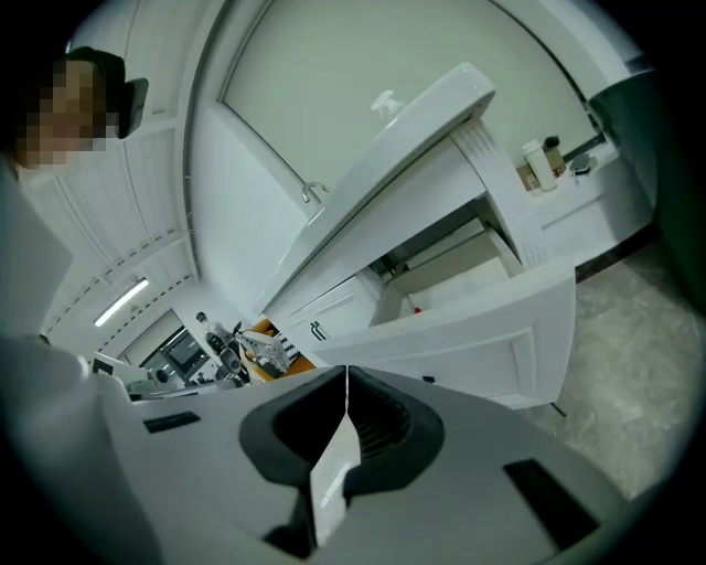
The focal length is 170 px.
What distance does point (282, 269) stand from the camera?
1.326 ft

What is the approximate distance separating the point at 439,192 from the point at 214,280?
3.961 metres

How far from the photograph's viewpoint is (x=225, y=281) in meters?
2.461

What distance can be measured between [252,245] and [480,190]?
1.654 meters

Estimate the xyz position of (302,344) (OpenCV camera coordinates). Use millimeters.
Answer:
(-225, 273, 742)

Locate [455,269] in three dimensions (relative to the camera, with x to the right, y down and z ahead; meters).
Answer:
(0.204, -0.033, 0.294)

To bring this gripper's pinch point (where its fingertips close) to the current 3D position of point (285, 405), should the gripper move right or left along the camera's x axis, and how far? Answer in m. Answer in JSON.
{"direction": "left", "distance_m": 0.021}

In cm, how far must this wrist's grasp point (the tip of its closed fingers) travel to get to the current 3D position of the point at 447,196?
24.2

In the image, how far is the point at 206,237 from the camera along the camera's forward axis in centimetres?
192.1

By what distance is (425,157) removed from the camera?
0.177 m

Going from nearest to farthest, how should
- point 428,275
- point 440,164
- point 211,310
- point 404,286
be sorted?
point 440,164
point 428,275
point 404,286
point 211,310

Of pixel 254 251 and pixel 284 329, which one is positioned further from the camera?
pixel 254 251

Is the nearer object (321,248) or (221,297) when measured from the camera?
(321,248)

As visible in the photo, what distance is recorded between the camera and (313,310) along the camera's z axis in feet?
1.703

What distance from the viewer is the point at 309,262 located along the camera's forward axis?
393 mm

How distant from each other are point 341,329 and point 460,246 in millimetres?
390

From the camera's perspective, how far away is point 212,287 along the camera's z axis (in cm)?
319.9

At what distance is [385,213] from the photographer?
248 millimetres

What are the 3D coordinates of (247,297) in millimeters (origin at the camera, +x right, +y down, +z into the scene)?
(-1524, 157, 2230)

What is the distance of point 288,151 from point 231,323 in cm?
375.7

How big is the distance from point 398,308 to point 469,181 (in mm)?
280

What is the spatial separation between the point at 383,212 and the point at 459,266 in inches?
7.07

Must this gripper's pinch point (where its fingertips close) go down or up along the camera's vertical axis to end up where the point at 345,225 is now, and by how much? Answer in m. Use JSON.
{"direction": "up", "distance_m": 0.165}

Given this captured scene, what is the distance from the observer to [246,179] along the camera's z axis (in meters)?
0.953

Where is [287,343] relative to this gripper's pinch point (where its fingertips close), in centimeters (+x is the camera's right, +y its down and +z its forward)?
(-42.5, 33.5, 95.4)

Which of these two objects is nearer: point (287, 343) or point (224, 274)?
point (287, 343)

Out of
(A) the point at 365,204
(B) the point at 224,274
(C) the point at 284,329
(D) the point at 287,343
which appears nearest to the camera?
(A) the point at 365,204
